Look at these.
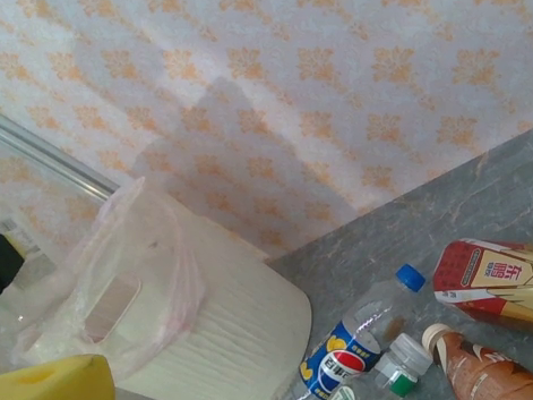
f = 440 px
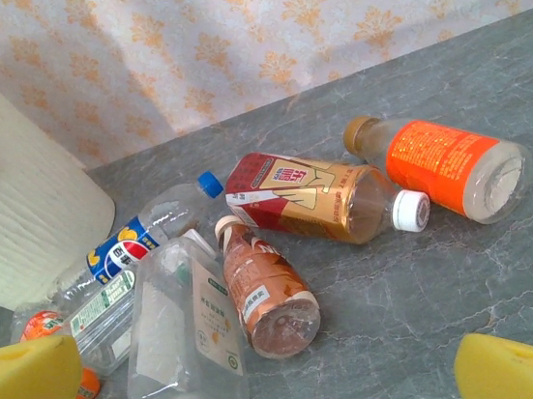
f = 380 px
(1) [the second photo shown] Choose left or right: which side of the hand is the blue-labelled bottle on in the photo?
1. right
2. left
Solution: 2.
